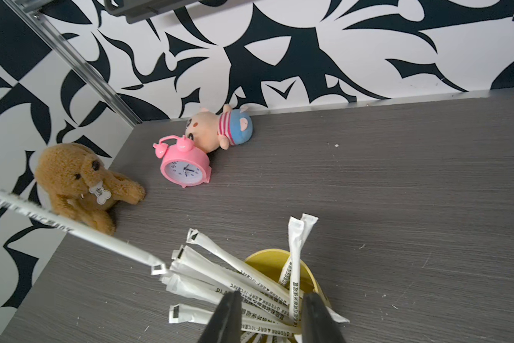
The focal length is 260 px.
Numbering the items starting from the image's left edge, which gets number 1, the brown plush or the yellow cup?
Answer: the brown plush
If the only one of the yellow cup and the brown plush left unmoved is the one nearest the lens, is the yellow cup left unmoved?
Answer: yes
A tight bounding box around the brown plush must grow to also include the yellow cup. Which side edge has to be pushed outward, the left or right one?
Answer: right
